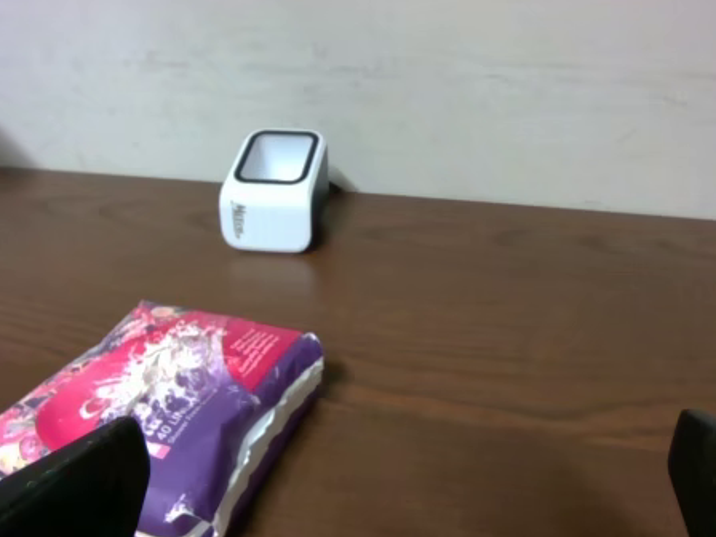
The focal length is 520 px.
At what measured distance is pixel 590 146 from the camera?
1.741ft

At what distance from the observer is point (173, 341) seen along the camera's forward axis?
0.299 m

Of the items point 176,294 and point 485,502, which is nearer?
point 485,502

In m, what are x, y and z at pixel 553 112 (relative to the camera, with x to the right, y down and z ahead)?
(0.204, -0.162, 0.525)

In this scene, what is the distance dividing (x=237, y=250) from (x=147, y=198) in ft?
0.609

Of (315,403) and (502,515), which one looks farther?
(315,403)

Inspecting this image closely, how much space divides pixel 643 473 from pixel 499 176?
374 mm

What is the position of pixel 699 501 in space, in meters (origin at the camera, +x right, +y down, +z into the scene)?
(0.056, 0.038, 0.080)

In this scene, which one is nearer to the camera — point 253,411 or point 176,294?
point 253,411

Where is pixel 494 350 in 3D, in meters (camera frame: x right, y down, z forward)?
(0.099, 0.059, 0.367)

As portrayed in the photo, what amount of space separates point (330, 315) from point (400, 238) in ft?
0.462

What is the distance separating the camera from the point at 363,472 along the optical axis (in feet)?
0.938

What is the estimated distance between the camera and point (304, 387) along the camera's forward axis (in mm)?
297

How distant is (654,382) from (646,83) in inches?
12.43

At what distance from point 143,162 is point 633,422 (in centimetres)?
63.2

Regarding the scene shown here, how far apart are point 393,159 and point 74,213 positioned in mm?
363

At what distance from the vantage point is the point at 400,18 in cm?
52.2

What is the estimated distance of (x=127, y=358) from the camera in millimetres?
292

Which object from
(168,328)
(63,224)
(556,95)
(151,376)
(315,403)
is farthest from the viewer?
(63,224)

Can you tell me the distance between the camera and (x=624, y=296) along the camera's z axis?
41.5 centimetres

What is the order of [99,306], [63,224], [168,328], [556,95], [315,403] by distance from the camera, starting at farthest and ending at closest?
[63,224] → [556,95] → [99,306] → [315,403] → [168,328]

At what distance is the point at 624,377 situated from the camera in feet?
1.096

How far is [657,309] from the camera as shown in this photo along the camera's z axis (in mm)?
397
